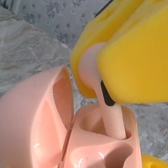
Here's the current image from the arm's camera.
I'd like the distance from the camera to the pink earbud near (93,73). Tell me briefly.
0.078m or so.

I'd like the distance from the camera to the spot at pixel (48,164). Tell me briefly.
0.066m or so.

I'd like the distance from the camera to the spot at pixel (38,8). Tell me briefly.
0.760m or so.

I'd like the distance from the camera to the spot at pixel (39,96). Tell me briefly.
0.066m or so.

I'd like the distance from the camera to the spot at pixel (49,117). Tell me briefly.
0.072m or so.

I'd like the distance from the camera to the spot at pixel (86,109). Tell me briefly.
0.092m or so.

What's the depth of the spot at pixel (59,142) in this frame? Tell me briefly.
I'd estimate 0.075m.

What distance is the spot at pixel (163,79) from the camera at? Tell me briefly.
Looks like 0.069m.

